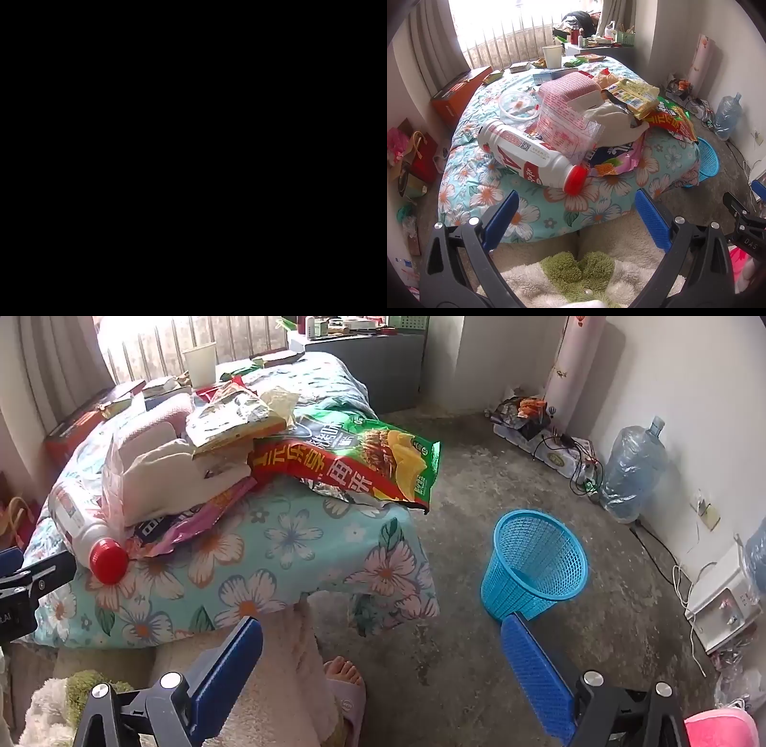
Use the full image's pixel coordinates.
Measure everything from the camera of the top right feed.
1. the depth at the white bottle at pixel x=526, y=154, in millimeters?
187 millimeters
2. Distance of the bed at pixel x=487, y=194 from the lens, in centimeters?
20.0 centimeters
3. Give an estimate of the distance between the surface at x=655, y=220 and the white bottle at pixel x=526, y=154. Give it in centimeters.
16.7 centimeters
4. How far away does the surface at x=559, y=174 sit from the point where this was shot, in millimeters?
182 millimeters
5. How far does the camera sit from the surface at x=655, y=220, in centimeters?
7.3 centimeters
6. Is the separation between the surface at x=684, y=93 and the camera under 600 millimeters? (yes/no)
No
